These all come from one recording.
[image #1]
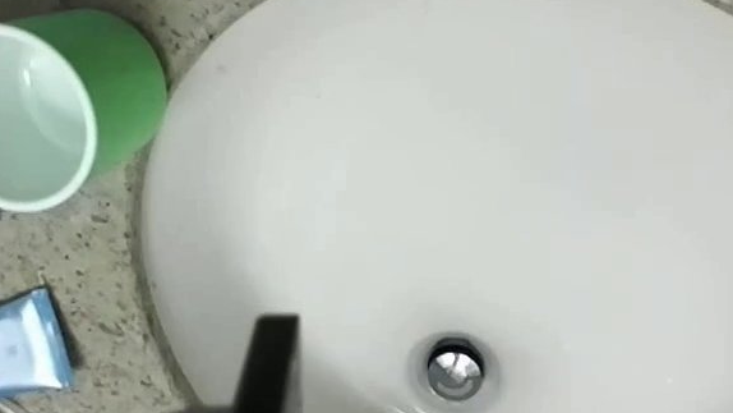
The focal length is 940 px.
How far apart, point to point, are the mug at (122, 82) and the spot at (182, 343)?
It comes to 0.165 meters.
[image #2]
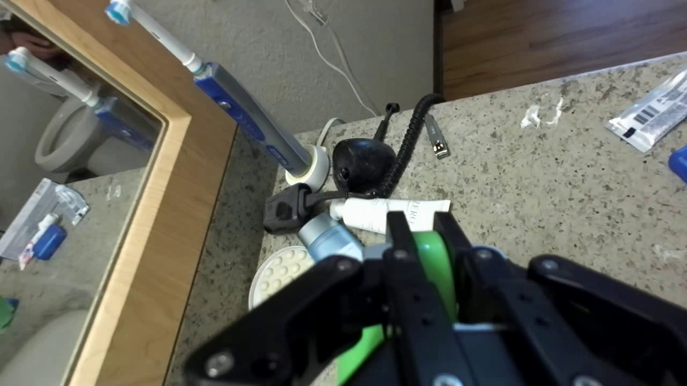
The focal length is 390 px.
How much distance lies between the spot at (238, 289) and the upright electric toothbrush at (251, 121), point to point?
Approximately 0.171 meters.
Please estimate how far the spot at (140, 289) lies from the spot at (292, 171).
Roughly 0.183 meters in a straight line.
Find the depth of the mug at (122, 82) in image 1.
It's 0.401 meters away.
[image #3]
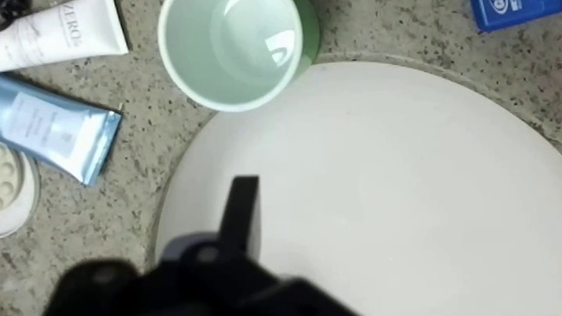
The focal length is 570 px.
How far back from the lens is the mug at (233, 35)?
Close to 0.349 meters.
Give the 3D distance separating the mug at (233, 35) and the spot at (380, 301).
Roughly 0.213 meters in a straight line.
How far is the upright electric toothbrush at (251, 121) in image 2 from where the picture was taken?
Maybe 0.356 meters.
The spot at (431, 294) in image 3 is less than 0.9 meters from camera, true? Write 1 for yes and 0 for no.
1
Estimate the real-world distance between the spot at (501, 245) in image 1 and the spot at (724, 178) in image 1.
Around 0.106 meters.
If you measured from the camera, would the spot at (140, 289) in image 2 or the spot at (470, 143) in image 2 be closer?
The spot at (140, 289) in image 2 is in front.
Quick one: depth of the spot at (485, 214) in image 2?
0.345 meters, roughly.
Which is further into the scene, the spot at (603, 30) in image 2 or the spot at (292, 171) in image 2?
The spot at (603, 30) in image 2, I'd say.
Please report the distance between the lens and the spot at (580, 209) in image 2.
0.312 meters, roughly.
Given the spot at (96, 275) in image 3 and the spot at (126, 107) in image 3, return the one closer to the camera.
Looks like the spot at (96, 275) in image 3.
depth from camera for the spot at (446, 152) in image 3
It's roughly 0.372 meters from the lens.
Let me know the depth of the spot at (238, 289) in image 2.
Around 0.401 meters.
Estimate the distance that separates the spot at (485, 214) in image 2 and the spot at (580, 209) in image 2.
Around 0.072 meters, point to point.
